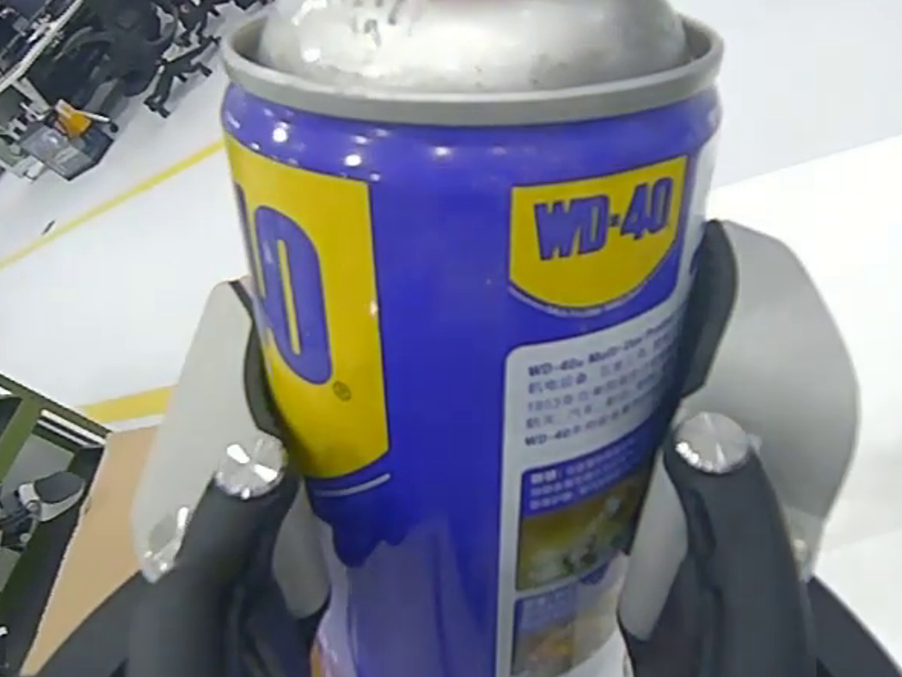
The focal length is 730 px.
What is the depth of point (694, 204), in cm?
8.7
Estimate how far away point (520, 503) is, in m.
0.093
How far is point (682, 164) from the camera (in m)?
0.081
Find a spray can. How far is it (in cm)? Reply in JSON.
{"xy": [470, 126], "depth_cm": 7.4}
